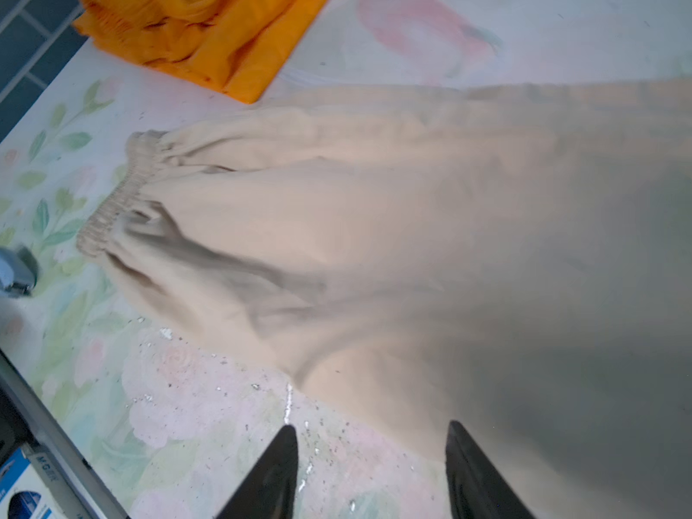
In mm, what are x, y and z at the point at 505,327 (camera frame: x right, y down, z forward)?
(122, 48, 214)

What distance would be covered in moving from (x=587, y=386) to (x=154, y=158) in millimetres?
410

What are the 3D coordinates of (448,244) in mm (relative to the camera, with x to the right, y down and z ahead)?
(88, -11, 244)

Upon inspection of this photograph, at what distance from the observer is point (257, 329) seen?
0.792ft

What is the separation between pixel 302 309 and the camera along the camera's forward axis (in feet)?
0.80

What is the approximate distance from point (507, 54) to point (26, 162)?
1.994ft

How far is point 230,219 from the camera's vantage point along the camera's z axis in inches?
10.51

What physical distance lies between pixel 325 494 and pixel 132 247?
241mm

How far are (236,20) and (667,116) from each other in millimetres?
432

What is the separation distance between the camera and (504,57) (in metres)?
0.28

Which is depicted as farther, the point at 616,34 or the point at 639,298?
the point at 616,34

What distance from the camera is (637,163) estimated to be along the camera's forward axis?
0.725ft

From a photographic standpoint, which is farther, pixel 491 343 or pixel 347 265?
pixel 347 265

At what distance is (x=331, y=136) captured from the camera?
0.27 metres

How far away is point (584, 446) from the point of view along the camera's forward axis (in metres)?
0.18

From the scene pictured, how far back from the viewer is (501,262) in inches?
8.99

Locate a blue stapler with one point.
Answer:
(7, 273)

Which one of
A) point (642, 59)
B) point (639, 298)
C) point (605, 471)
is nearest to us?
point (605, 471)
